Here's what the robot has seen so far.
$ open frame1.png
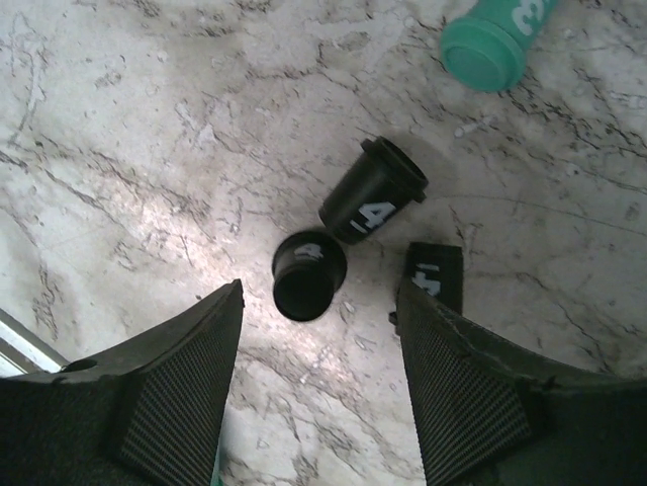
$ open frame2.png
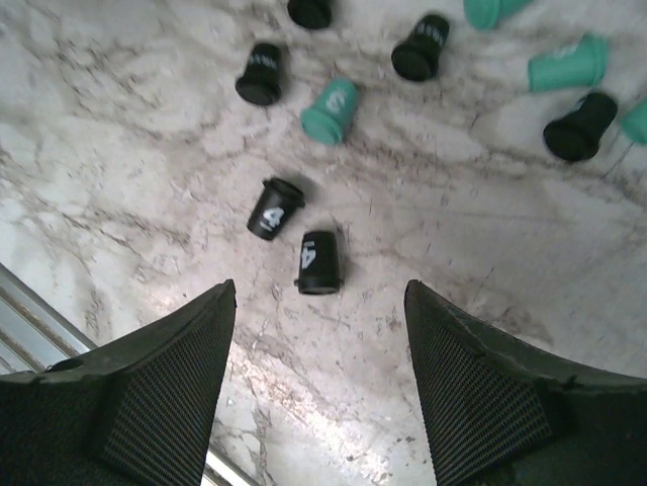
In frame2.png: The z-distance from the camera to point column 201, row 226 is 12.9 in.
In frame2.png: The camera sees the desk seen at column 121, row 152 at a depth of 13.6 in.
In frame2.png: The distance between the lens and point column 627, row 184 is 10.9 in.
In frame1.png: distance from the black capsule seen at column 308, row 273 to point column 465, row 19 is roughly 4.5 in
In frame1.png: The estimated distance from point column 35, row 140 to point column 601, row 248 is 11.2 in.
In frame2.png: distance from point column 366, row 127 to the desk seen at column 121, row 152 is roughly 8.4 in
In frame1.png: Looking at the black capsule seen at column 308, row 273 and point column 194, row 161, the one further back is point column 194, row 161.
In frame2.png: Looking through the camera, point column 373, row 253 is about 11.9 in away.
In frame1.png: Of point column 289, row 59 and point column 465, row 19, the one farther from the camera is point column 289, row 59.
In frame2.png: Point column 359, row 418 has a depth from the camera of 11.6 in.
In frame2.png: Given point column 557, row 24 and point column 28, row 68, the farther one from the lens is point column 28, row 68.
